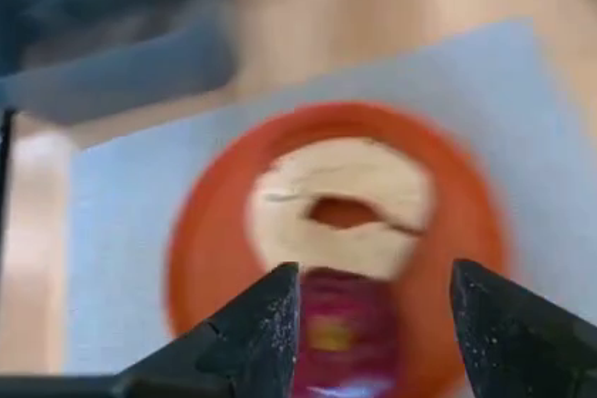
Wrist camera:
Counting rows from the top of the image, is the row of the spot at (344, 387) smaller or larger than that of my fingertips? larger
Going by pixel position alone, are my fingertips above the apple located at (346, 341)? yep
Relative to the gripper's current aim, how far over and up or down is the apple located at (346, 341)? left: 0.3 cm; down: 6.3 cm
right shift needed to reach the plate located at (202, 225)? nope
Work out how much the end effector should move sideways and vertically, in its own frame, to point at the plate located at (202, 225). left: 9.2 cm; down: 5.9 cm
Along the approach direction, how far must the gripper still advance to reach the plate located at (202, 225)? about 18.0 cm
